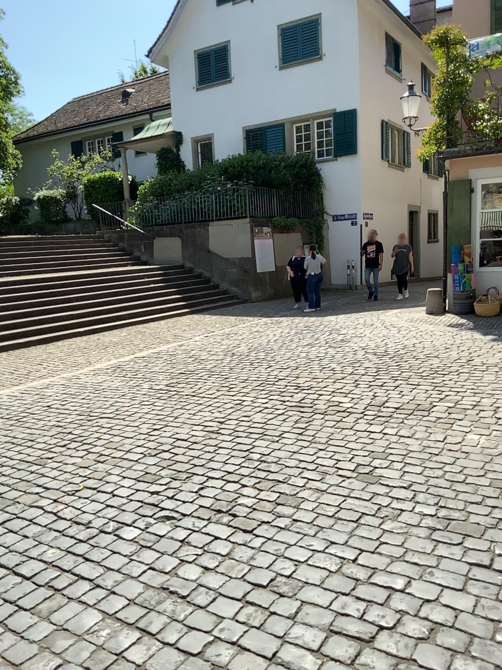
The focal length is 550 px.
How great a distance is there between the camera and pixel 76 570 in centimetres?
287

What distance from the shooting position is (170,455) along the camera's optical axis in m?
4.22

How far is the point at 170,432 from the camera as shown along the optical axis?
475cm

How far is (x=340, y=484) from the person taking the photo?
3.58 metres

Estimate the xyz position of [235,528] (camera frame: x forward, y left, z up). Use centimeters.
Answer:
(315, 9, -111)

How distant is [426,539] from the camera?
2881 millimetres

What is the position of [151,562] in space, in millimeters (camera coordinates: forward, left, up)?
(2871, 519, -1186)

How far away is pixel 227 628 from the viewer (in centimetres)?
235

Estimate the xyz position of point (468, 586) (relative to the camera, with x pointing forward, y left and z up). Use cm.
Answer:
(248, -96, -113)

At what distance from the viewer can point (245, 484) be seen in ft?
12.0

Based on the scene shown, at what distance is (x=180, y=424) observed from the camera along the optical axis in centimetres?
493

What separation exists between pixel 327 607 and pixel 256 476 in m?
1.40

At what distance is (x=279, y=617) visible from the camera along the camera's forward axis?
7.82 ft

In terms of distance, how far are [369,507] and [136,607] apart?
142cm

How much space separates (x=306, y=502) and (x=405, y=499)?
59 centimetres
